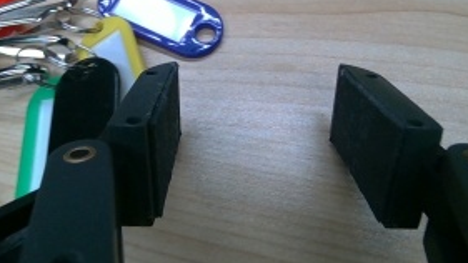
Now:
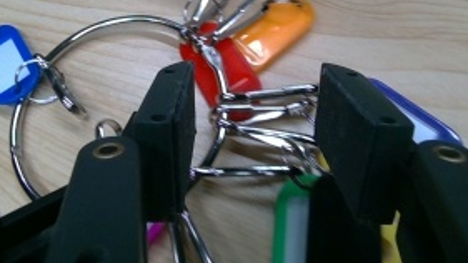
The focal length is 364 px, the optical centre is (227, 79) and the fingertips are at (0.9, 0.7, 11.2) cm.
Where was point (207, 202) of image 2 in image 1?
out of view
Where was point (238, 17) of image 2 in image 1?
out of view
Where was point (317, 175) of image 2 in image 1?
[67, 74]
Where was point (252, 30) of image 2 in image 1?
out of view
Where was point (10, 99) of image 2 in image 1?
out of view
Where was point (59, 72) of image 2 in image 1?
out of view
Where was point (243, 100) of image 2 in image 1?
out of view
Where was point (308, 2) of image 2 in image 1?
out of view
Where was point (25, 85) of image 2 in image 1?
out of view
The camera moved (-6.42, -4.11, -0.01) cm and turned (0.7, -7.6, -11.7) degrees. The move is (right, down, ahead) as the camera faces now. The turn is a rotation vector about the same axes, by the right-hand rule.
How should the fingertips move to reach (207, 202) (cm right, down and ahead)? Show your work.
Match in image 1: out of view, so can't triangulate
Estimated depth ≈ 12.4 cm
Right of the camera = (x - centre x) * depth / focal length = (207 - 227) * 12.4 / 364 = -0.7 cm
Down from the camera = (y - centre y) * depth / focal length = (202 - 79) * 12.4 / 364 = 4.2 cm
From the fingertips = (right, down, depth) - fingertips = (-0.7, 4.2, 12.4) - (0.9, 0.7, 11.2) = (-1.6, 3.5, 1.2) cm
Between the fingers? no
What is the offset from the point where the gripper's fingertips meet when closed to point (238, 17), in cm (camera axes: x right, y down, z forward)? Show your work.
Match in image 1: out of view, so can't triangulate
Estimated depth ≈ 15.4 cm
Right of the camera = (x - centre x) * depth / focal length = (238 - 227) * 15.4 / 364 = 0.5 cm
Down from the camera = (y - centre y) * depth / focal length = (17 - 79) * 15.4 / 364 = -2.6 cm
From the fingertips = (right, down, depth) - fingertips = (0.5, -2.6, 15.4) - (0.9, 0.7, 11.2) = (-0.4, -3.3, 4.2) cm
Between the fingers? no
